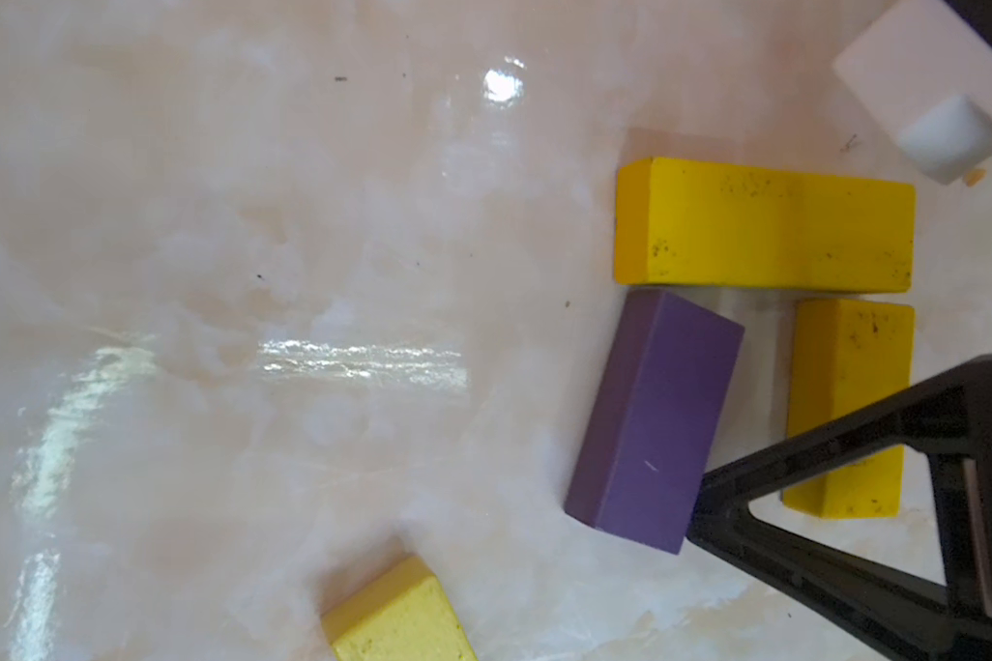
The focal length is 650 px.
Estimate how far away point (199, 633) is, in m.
0.152
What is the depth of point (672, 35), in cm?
17.9
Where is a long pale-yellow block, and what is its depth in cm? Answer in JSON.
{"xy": [394, 631], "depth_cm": 15.0}
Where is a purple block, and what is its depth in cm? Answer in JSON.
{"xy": [658, 402], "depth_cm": 16.7}
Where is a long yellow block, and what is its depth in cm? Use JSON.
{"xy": [716, 224], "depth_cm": 16.8}
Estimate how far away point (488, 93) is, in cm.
16.4
